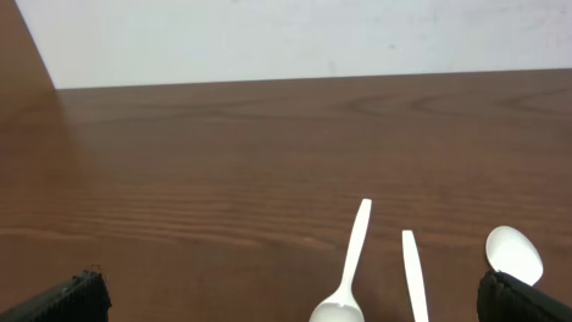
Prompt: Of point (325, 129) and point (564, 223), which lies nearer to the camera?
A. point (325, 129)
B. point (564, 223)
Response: B

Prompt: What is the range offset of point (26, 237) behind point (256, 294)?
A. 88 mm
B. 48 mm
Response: A

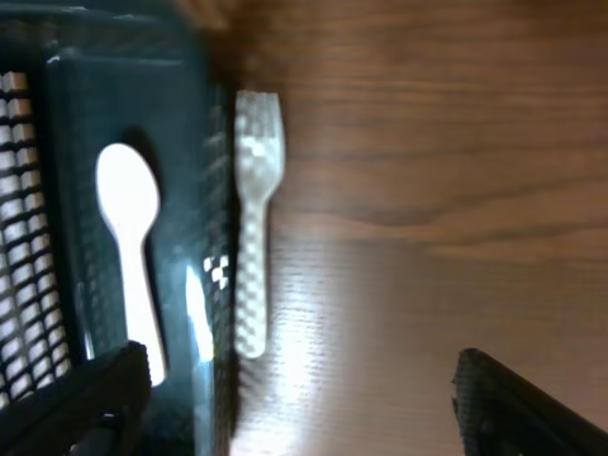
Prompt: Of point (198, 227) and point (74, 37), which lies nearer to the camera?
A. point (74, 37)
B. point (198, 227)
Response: A

